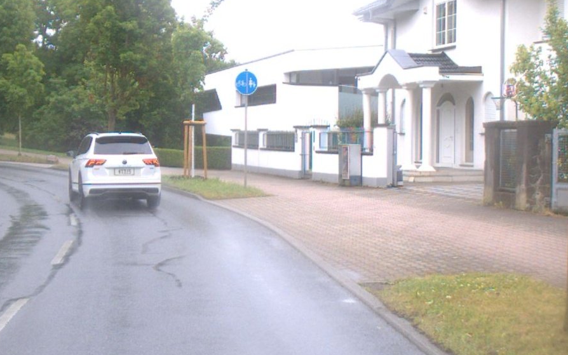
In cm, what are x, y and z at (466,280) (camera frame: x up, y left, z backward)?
(-98, -182, -1053)

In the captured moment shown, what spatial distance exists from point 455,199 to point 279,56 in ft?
127

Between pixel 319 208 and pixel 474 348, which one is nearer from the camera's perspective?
pixel 474 348

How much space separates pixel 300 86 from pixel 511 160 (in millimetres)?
36851

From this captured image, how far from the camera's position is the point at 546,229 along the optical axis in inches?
598

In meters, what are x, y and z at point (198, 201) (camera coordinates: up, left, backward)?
(-0.52, 1.95, -23.30)

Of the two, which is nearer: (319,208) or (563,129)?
(563,129)

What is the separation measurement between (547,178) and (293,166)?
18.5m

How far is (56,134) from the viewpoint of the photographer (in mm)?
76466

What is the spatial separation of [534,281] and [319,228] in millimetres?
6648

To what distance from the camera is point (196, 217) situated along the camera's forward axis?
19308 mm

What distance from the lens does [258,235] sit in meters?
15.9

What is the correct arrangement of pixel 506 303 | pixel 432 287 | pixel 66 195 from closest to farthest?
pixel 506 303 < pixel 432 287 < pixel 66 195

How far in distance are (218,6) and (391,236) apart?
17326 mm

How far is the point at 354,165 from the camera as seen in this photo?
28582 millimetres

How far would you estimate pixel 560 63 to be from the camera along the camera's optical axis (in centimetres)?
1993

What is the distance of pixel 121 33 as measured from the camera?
38459 mm

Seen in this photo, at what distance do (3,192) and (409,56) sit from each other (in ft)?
48.4

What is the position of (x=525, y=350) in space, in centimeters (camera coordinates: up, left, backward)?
(-110, -162, -708)

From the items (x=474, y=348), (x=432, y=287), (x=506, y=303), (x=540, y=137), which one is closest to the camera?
(x=474, y=348)

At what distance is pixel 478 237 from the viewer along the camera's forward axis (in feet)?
47.6

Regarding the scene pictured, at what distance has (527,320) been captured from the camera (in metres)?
8.01

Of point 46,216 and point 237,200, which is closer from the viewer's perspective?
point 46,216
